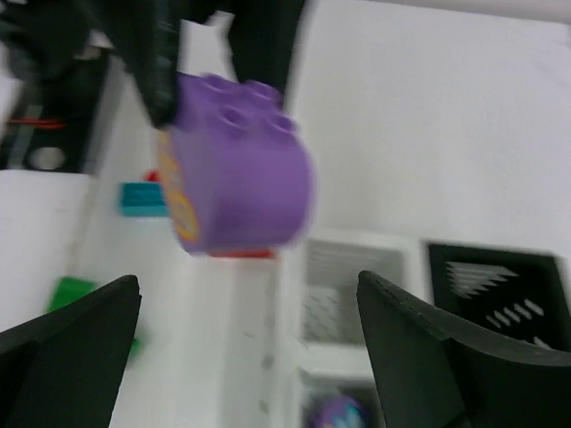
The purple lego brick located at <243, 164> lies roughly 6.1 cm from the fingertips.
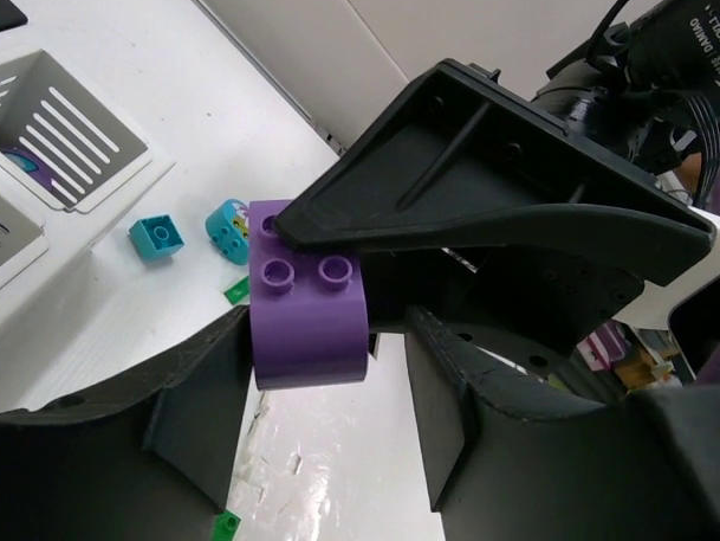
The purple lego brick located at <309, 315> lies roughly 2.6 cm from the fingertips.
